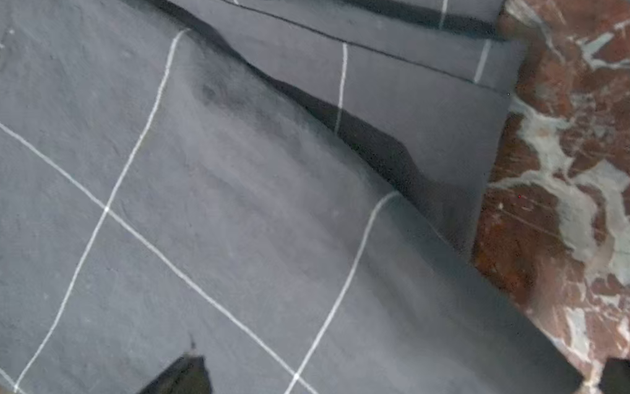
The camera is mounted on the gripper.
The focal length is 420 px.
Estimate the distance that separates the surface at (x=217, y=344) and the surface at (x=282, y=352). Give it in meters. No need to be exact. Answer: It's about 0.03 m.
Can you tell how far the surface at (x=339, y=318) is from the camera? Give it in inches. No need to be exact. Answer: It's about 6 in away.
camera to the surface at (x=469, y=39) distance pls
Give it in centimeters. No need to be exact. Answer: Close to 13 cm.
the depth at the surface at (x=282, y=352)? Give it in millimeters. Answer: The camera is 166 mm from the surface at (x=282, y=352).
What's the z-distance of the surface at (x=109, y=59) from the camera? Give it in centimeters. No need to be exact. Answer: 19 cm or so.
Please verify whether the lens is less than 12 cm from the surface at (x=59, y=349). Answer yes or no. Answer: No
